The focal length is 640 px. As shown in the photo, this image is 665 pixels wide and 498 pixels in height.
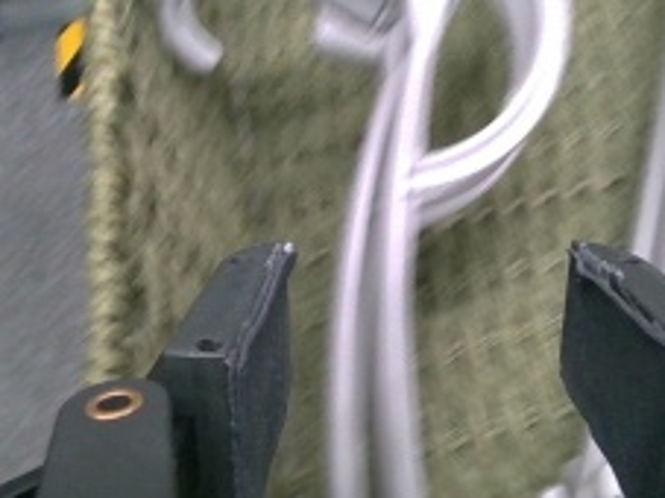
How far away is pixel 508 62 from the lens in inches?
10.31

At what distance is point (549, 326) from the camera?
0.701ft

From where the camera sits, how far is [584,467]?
19.0 cm

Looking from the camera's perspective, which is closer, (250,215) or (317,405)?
(317,405)

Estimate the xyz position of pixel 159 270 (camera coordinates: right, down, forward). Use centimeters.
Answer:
(-3.7, 0.5, 13.8)

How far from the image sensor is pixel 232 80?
10.92 inches

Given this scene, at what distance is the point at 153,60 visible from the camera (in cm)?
17.1

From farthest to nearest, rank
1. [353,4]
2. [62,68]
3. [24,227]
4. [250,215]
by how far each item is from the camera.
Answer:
[62,68]
[24,227]
[250,215]
[353,4]

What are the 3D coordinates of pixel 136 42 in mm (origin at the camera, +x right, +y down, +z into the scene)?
(-48, -50, 157)

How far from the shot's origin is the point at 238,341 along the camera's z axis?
75mm

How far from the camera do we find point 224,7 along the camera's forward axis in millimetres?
296

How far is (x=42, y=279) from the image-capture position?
969 millimetres

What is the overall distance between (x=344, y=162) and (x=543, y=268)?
3.41 inches

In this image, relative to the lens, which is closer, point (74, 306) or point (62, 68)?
point (74, 306)

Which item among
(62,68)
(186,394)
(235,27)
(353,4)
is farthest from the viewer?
(62,68)

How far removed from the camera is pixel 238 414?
7.4cm

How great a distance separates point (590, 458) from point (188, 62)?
178 millimetres

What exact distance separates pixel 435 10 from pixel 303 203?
8.6 centimetres

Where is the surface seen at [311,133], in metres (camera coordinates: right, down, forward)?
(-0.008, -0.047, 0.260)

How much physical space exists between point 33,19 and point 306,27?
3.694ft

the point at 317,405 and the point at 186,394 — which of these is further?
the point at 317,405

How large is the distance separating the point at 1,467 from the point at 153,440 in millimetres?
945

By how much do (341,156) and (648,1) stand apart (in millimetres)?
148
